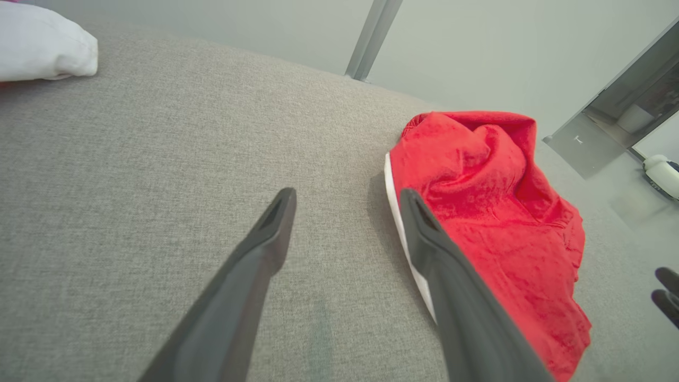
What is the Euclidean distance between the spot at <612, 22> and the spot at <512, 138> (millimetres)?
982 mm
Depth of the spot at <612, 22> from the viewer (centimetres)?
77.0 cm
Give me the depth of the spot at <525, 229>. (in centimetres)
23.7 cm
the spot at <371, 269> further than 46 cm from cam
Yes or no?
no
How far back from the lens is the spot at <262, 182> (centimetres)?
19.7 cm
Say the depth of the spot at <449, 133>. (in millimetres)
221 mm
